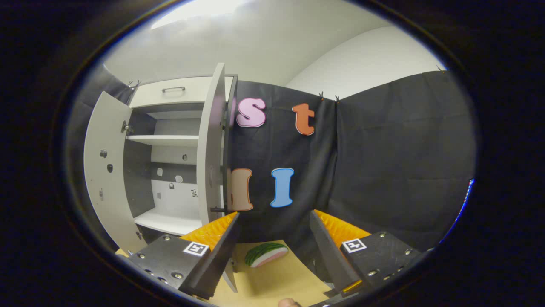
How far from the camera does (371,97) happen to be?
29.33 inches

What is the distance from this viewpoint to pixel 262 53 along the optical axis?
139.1 centimetres

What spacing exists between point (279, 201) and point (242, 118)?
71.5 centimetres

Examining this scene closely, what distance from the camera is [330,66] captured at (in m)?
1.221

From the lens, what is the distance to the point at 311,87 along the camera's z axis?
1.533 m

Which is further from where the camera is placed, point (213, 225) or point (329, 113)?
point (329, 113)

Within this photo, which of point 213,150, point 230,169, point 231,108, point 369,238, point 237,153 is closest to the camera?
point 369,238

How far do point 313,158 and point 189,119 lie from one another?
2.998 feet

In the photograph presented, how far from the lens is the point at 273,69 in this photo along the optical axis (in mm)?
1773

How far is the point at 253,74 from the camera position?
6.284ft

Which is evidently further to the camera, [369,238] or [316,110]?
[316,110]

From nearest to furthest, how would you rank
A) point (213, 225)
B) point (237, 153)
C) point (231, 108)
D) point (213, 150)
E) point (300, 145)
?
point (213, 225) → point (213, 150) → point (231, 108) → point (237, 153) → point (300, 145)

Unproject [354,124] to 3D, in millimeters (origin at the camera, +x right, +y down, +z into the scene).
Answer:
(623, -281, 898)

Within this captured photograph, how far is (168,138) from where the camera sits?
1.424 ft

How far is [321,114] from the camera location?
3.454 feet

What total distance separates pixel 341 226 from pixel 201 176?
231 millimetres

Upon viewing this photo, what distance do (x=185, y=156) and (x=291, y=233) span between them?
1.007m

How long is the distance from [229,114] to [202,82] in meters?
0.242

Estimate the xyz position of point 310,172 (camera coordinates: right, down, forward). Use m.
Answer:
(0.270, 0.131, 0.989)

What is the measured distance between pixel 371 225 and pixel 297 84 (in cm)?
218.0

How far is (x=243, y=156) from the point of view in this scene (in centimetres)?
89.1

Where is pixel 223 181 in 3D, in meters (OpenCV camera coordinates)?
(-0.192, 0.106, 0.491)
